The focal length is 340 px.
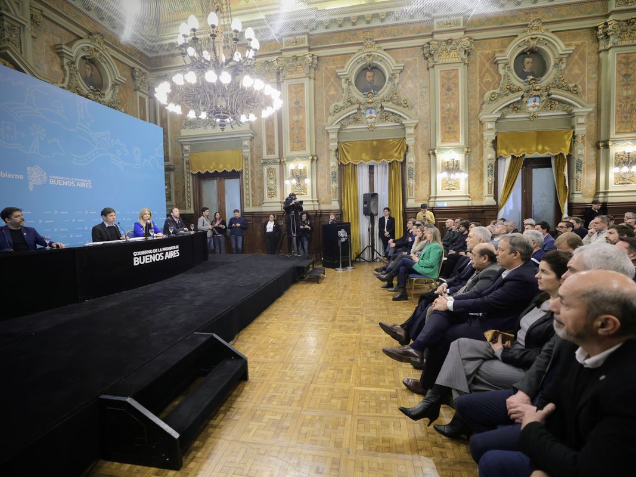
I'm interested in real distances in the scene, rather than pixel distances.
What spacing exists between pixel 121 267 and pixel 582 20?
33.6ft

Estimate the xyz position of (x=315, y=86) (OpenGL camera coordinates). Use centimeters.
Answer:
(-5, 390, -871)

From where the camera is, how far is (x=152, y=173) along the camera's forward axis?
8218 mm

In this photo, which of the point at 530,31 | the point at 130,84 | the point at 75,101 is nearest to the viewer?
the point at 75,101

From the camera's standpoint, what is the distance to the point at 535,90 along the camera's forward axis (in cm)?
757

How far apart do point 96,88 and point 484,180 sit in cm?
935

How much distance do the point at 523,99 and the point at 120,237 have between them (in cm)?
871

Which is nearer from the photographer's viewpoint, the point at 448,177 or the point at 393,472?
the point at 393,472

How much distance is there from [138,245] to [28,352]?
2298 millimetres

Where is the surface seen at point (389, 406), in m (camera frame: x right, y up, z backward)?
(0.48, -1.13, -2.27)

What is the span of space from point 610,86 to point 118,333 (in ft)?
33.2

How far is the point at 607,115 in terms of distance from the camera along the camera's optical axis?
7.42 metres

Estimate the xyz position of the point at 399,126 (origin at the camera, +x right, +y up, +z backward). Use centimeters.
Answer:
(204, 280, -845)

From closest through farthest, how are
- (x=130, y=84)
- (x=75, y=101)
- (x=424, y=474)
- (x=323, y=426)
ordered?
1. (x=424, y=474)
2. (x=323, y=426)
3. (x=75, y=101)
4. (x=130, y=84)

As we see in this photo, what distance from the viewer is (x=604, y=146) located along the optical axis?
24.6 ft

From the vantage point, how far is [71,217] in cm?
622

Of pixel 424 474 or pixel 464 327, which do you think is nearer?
pixel 424 474

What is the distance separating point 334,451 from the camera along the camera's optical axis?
1.86 meters

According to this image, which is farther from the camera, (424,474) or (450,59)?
(450,59)

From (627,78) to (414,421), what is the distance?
924 centimetres

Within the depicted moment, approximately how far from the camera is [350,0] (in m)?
8.06

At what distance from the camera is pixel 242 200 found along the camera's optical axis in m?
9.42

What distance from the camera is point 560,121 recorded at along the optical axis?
25.5 ft
